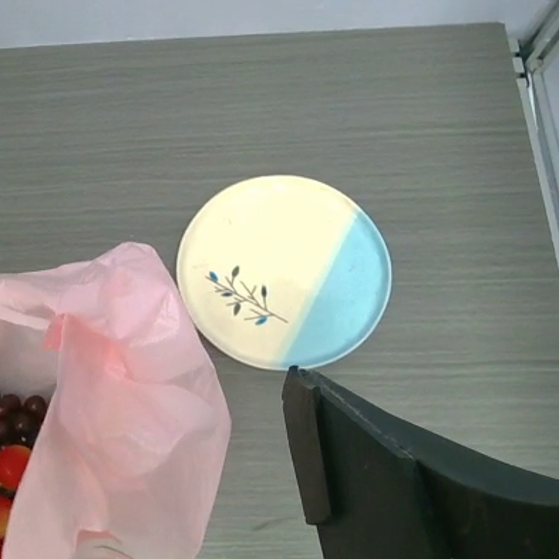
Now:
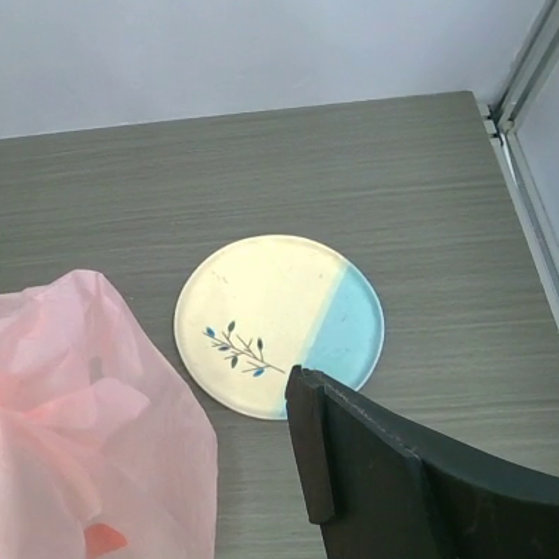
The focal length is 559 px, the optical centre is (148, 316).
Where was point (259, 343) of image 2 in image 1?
[263, 290]
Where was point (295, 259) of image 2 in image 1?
[304, 203]
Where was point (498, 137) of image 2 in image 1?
[525, 77]
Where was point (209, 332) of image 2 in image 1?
[213, 276]
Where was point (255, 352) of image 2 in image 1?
[258, 299]
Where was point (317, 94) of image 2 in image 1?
[338, 18]
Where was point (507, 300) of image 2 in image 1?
[515, 257]
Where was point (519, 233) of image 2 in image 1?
[536, 187]
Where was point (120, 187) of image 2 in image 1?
[120, 112]
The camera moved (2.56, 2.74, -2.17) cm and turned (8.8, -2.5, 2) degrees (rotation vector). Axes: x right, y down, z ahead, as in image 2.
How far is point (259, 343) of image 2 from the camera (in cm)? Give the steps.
Same point in image 1: (263, 290)
Lens distortion: small
With the camera's turn undone = (263, 290) rotated by (-8.8, 2.5, -2) degrees = (290, 372)
Disparity in x = 290 - 259 = 31 px
Pixels from centre = 290 - 148 = 142 px
Depth = (focal length * move right - pixels from centre * move ahead) / disparity = (559 * 2.56 - 142 * (-2.17)) / 31 = (1431.04 - (-308.14)) / 31 = 1739.18 / 31 = 56.1 cm
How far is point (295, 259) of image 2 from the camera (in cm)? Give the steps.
Same point in image 1: (304, 203)
Lens distortion: small
With the camera's turn undone = (304, 203) rotated by (-8.8, 2.5, -2) degrees = (325, 284)
Disparity in x = 325 - 295 = 30 px
Pixels from centre = 325 - 148 = 177 px
Depth = (focal length * move right - pixels from centre * move ahead) / disparity = (559 * 2.56 - 177 * (-2.17)) / 30 = (1431.04 - (-384.09)) / 30 = 1815.13 / 30 = 60.5 cm
